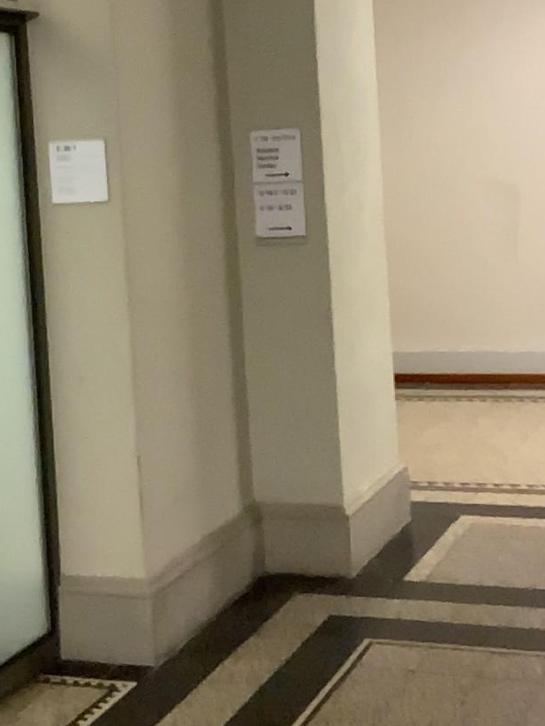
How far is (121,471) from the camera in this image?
187 inches

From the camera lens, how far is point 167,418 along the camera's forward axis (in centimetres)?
491

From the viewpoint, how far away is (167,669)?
15.4 ft

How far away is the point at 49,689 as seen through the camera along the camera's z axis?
460cm

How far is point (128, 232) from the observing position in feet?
15.6

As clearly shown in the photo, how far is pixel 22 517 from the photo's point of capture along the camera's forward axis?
15.8 feet

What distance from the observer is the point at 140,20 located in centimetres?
476

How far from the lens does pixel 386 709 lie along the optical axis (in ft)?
14.0
